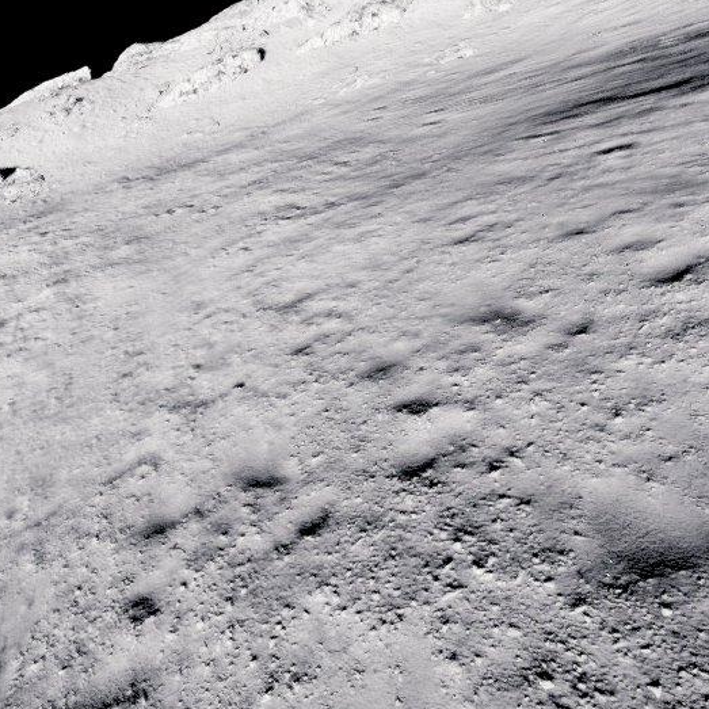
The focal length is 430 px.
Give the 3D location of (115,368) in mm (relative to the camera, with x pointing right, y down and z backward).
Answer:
(-6736, 355, -11877)

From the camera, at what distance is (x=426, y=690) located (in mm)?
3425

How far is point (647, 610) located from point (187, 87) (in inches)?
2155

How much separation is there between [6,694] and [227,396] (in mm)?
4875

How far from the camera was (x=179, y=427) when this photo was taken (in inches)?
328

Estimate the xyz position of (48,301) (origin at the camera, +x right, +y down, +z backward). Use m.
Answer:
(-13.59, -2.37, -18.35)

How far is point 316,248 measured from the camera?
1246 centimetres

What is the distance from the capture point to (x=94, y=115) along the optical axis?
1778 inches

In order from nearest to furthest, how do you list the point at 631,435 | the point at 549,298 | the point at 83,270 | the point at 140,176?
the point at 631,435, the point at 549,298, the point at 83,270, the point at 140,176

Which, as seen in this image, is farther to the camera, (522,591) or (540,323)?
(540,323)

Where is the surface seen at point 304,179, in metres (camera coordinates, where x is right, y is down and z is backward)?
(-2.34, -8.05, -19.34)

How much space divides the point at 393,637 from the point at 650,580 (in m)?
2.02

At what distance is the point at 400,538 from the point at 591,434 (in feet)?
7.25

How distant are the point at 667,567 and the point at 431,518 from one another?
1900 millimetres

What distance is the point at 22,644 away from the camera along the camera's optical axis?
18.7ft

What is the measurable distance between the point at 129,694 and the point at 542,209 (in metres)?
9.91

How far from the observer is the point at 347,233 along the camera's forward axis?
12.4 m

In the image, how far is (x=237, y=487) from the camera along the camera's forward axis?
20.5ft

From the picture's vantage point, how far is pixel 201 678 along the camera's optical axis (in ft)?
14.0

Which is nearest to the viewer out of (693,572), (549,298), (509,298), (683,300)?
(693,572)

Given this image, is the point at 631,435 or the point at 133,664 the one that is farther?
the point at 133,664

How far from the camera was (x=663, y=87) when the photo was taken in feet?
42.3

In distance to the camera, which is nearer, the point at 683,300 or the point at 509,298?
the point at 683,300
